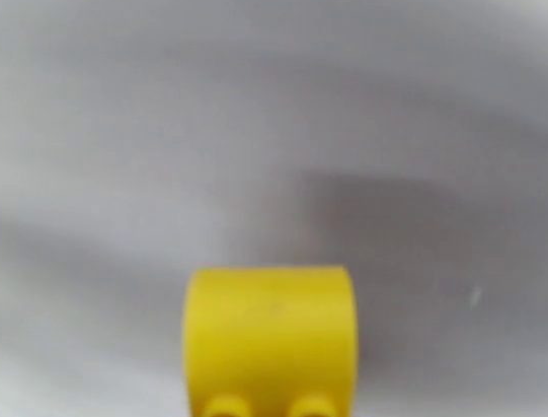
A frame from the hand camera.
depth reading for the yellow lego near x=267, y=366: 69 mm
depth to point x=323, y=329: 71 mm
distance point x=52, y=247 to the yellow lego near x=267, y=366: 113 mm
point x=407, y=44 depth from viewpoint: 137 mm
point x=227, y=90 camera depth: 141 mm
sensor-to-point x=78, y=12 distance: 146 mm
